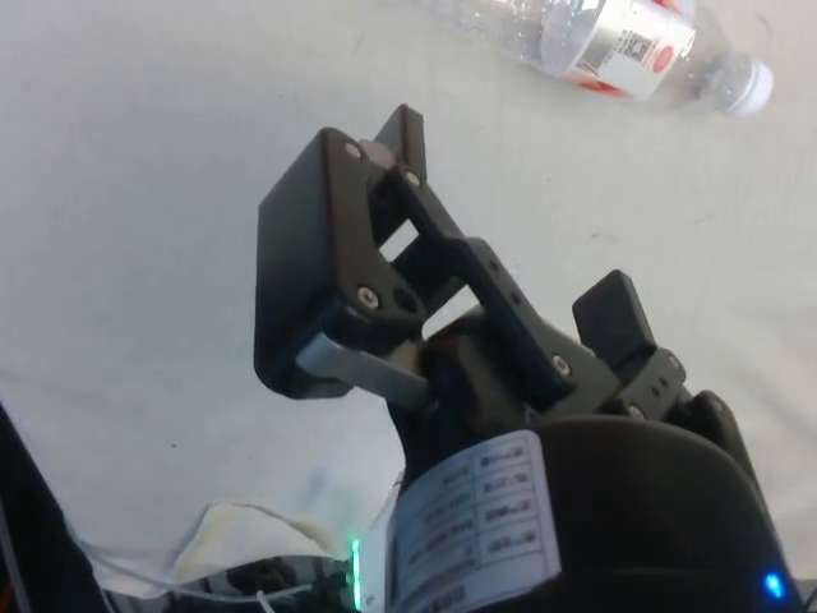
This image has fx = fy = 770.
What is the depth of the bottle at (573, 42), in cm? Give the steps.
True size ≈ 16.7 cm
Edges: (461, 30), (765, 64)
Size in the image = √((765 - 461)² + (64 - 30)²) = 306 px
Distance = focal length · true size / size in the image = 770 · 16.7 / 306 = 42.0 cm
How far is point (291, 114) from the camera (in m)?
0.468
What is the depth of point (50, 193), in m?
0.496
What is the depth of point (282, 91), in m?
0.458
